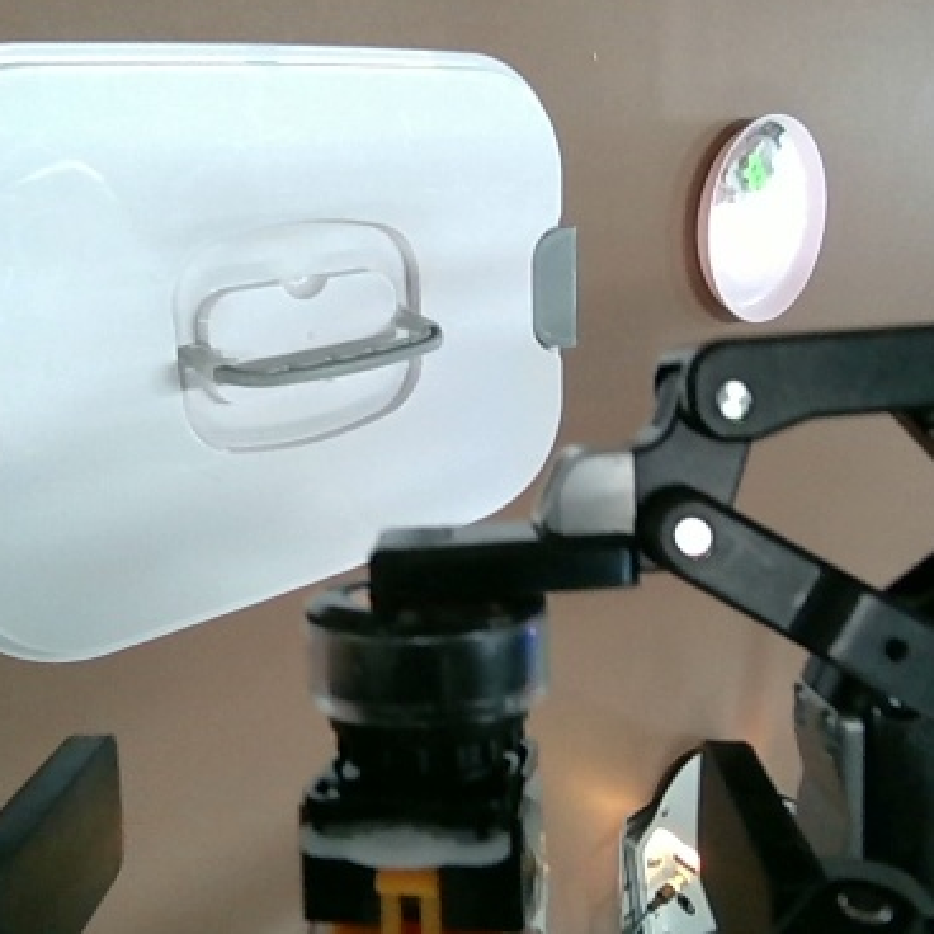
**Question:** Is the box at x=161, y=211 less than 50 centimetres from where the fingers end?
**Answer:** Yep

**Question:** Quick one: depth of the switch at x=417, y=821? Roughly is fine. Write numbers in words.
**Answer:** Sixteen centimetres

